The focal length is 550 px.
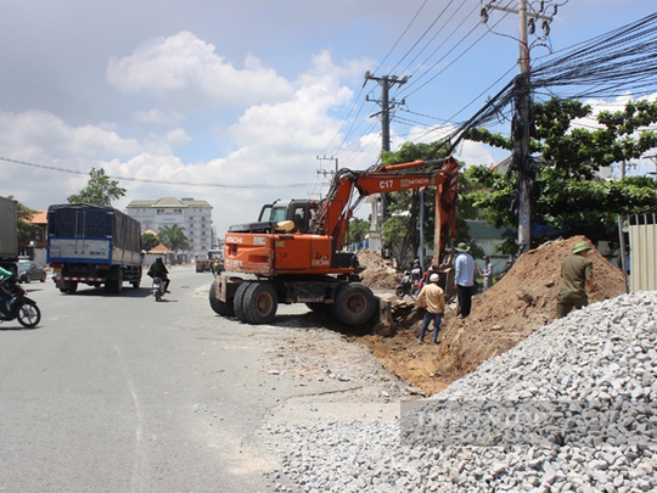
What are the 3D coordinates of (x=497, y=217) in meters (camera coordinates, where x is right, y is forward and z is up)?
(5.46, 18.18, 0.95)

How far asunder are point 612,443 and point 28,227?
2314 inches

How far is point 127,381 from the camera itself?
692 cm

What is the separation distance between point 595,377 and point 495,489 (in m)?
1.42

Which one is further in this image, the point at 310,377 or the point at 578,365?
the point at 310,377

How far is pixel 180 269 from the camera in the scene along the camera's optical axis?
73481 mm

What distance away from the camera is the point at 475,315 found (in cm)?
1165

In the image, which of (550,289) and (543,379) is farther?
(550,289)

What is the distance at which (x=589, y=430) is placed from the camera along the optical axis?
384 cm

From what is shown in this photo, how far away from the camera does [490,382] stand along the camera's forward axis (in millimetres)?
5080

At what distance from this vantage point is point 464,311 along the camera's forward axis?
1205cm

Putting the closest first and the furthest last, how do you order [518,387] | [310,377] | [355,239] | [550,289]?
[518,387]
[310,377]
[550,289]
[355,239]

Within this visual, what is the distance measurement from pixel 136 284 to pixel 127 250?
297cm

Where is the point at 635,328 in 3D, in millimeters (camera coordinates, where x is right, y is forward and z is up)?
(2689, 4962, -715)

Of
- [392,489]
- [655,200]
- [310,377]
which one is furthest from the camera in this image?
[655,200]

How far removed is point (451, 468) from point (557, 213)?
50.2 feet

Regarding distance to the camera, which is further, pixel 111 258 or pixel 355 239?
pixel 355 239

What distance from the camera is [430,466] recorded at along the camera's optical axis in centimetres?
401

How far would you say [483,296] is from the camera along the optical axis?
13.2 m

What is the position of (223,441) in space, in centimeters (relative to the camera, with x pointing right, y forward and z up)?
(-96, 502, -178)

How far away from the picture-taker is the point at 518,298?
11.2 metres

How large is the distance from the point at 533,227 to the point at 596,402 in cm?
1467

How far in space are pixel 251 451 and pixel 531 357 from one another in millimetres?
2750
